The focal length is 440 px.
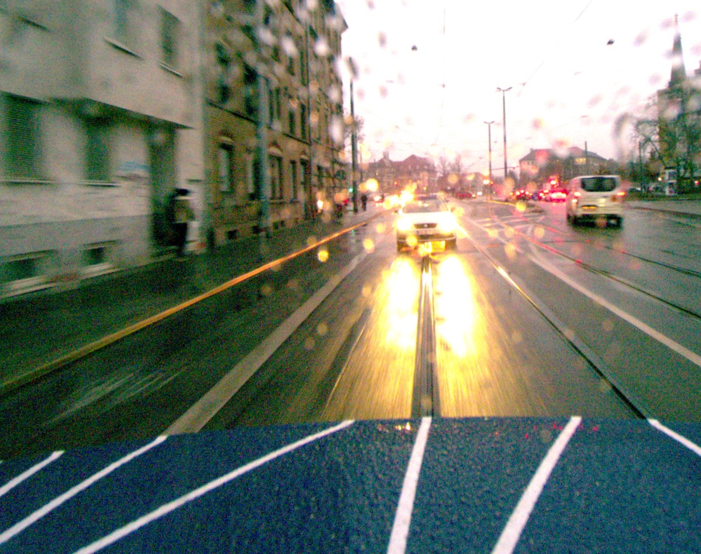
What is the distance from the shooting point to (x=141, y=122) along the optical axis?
10425 millimetres

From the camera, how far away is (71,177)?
30.7ft

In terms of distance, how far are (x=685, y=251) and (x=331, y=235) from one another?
1230 centimetres

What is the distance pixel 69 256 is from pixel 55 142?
2131mm

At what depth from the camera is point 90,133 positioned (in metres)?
9.86

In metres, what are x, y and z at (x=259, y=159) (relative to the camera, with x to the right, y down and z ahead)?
(-3.14, -4.27, 16.28)

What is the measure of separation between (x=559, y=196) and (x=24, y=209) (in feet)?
175

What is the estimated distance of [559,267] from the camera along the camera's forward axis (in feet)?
27.3

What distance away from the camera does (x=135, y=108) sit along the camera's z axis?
992 cm

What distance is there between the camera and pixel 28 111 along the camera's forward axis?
8477 millimetres

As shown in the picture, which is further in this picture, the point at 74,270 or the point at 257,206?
the point at 257,206

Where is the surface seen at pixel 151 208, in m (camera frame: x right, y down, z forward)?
(-5.18, -1.96, 12.89)

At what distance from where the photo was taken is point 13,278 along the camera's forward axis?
8750 mm

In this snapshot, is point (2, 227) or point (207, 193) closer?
point (2, 227)

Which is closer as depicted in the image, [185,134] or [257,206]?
[185,134]

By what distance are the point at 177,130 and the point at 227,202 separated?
4707mm

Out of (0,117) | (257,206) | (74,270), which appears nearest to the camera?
(0,117)

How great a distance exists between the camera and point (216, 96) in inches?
572

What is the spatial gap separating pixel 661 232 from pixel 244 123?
596 inches

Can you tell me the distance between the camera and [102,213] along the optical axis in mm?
10236

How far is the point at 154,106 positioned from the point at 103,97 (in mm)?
1571

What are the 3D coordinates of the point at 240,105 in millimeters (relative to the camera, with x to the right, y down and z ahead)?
(-3924, -6336, 16328)

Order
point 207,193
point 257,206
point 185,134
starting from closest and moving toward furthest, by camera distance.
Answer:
point 185,134
point 207,193
point 257,206
